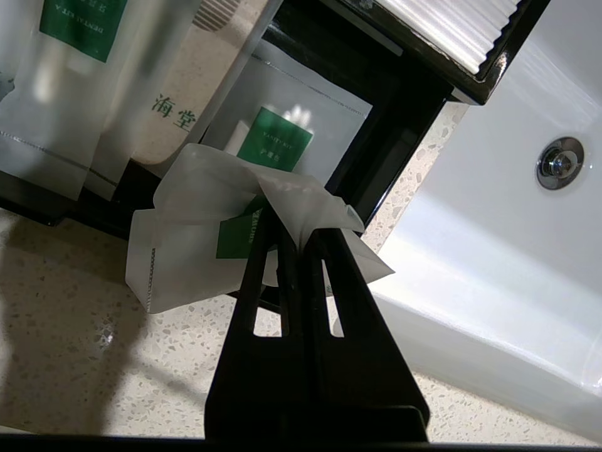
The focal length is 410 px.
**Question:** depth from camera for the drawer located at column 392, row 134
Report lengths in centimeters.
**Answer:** About 20.7 cm

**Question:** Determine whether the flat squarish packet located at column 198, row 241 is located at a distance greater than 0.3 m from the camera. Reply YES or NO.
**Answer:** NO

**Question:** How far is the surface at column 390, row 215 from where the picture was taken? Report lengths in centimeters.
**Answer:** About 26.1 cm

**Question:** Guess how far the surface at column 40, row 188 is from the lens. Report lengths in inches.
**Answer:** About 6.5 in

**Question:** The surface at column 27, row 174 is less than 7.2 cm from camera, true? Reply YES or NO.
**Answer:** NO

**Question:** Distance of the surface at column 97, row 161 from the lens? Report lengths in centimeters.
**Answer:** About 17.8 cm

